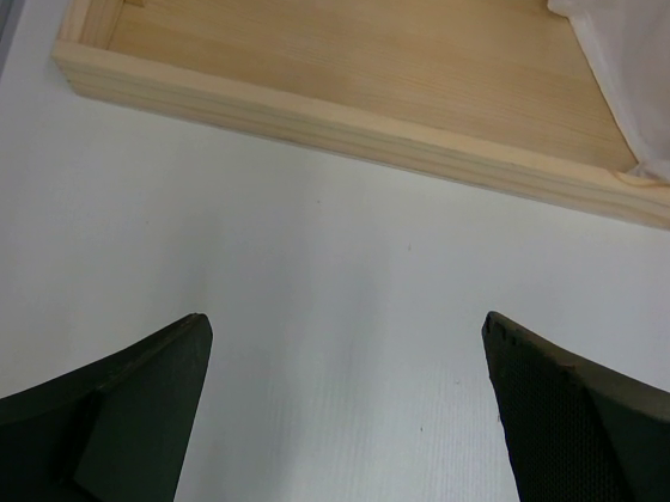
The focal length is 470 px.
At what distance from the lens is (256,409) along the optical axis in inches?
13.63

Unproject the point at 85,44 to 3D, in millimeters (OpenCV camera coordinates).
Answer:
(-188, -156, 355)

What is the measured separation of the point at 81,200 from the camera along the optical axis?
0.366 metres

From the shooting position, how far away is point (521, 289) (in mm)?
402

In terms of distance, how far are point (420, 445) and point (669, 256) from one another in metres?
0.298

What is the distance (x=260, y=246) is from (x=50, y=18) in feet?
0.871

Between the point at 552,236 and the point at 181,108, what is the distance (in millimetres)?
337

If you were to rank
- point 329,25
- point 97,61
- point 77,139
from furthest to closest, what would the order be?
point 329,25 > point 77,139 > point 97,61

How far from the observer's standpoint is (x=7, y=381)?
1.073ft

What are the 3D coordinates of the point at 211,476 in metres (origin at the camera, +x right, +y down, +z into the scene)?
(-0.089, 0.162, 0.330)

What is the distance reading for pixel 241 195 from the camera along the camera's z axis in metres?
0.386

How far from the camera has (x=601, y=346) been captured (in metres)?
0.400

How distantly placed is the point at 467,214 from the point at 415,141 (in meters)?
0.088

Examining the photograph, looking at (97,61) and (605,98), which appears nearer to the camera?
(97,61)

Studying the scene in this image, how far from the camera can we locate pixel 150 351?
109mm

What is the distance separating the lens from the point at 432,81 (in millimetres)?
435

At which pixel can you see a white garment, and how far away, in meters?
(656, 61), 0.416 meters

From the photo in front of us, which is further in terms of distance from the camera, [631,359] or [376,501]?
[631,359]
